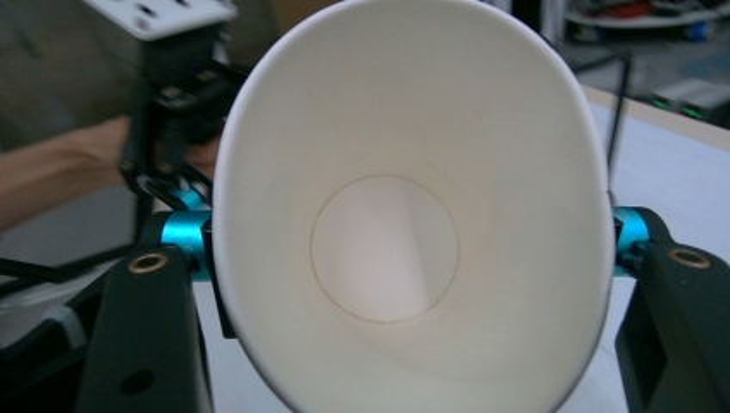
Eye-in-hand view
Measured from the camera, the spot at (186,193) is 23 centimetres away.
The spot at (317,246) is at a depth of 11 centimetres.
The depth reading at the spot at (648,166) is 33 centimetres.
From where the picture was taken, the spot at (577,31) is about 226 centimetres away.
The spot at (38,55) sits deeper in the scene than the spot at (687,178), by 151 centimetres.
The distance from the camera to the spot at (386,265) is 11 centimetres.
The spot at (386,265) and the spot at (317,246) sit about 2 centimetres from each other.
